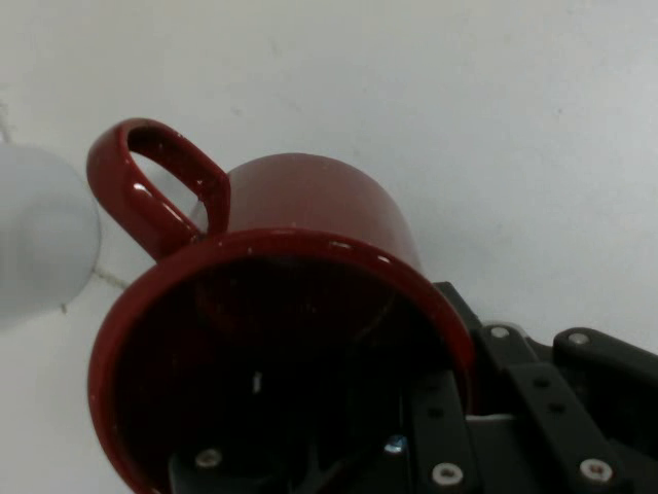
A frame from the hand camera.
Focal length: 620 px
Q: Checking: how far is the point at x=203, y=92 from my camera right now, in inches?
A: 10.2
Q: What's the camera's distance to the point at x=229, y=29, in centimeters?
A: 25.5
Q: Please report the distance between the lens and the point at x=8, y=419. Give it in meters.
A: 0.287
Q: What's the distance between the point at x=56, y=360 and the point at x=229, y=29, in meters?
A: 0.164
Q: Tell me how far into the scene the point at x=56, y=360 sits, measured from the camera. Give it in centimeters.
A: 28.1
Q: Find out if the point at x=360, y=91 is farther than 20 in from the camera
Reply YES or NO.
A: NO
